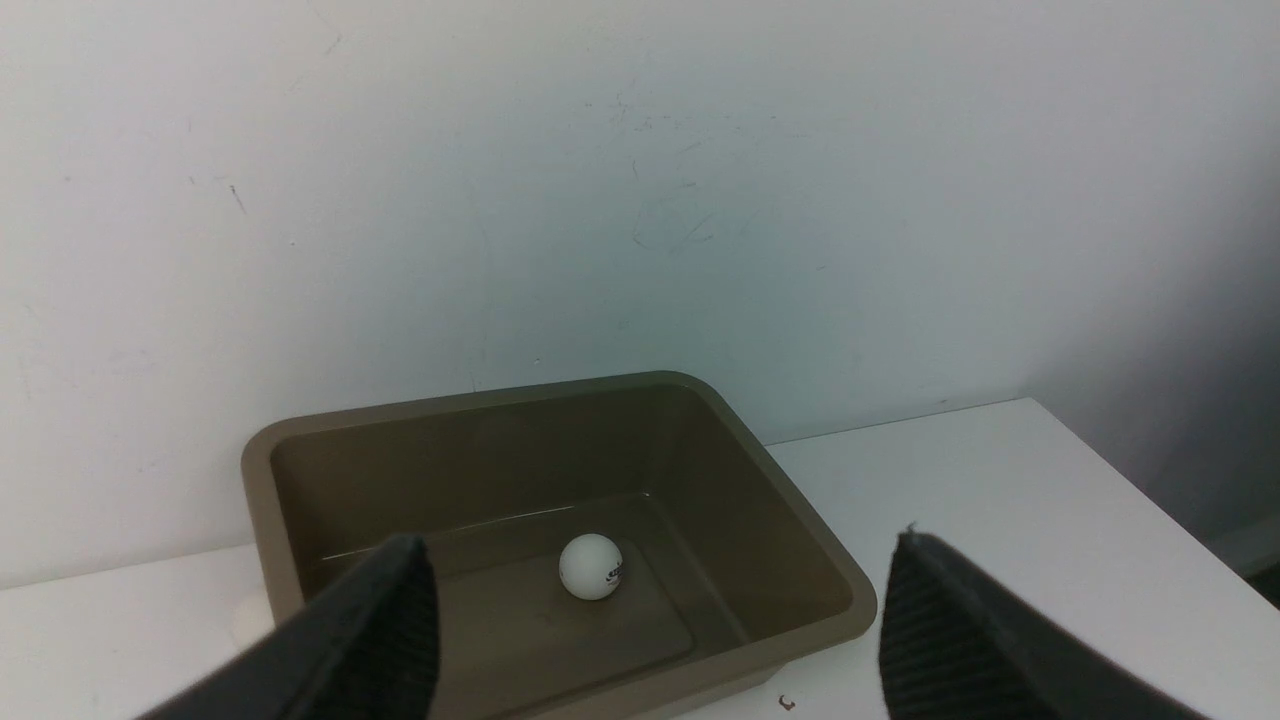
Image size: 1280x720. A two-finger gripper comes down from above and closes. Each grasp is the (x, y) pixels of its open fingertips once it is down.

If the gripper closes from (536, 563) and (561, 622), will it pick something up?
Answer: No

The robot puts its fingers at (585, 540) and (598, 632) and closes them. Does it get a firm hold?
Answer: Yes

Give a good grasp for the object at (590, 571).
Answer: [[540, 571], [630, 598]]

